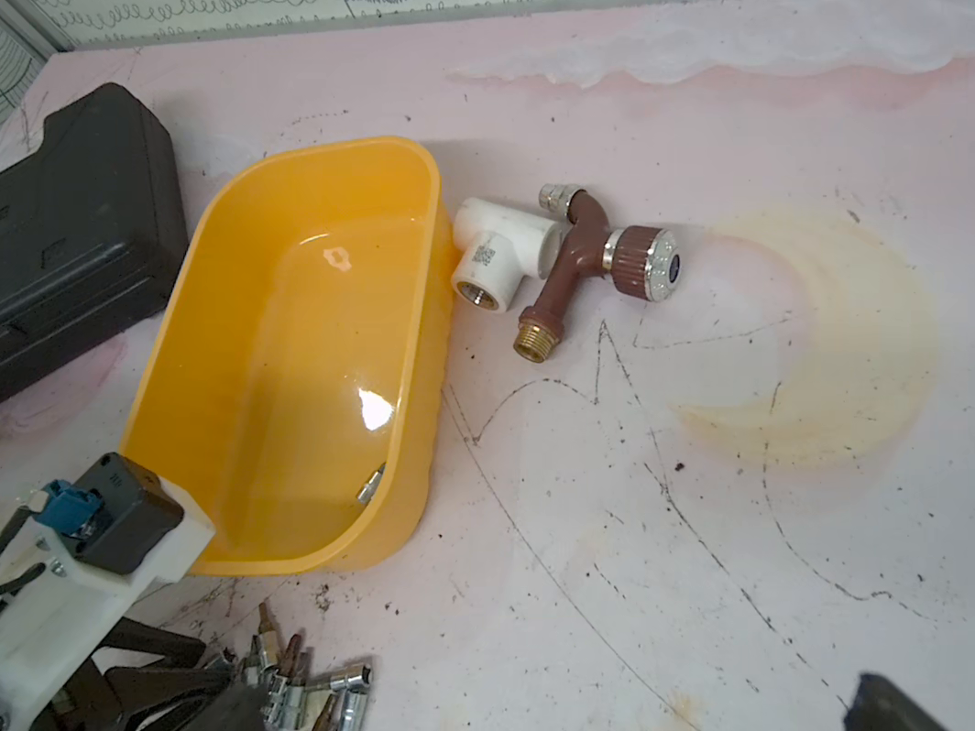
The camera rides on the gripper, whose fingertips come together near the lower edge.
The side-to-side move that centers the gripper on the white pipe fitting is 25 mm left.
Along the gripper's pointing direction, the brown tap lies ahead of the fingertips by 264 mm.
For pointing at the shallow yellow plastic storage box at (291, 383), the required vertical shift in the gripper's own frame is down.
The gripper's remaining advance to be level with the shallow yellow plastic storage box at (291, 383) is 285 mm.
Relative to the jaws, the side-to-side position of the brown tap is 44 mm right.
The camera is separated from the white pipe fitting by 365 mm.
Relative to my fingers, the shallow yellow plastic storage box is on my left.
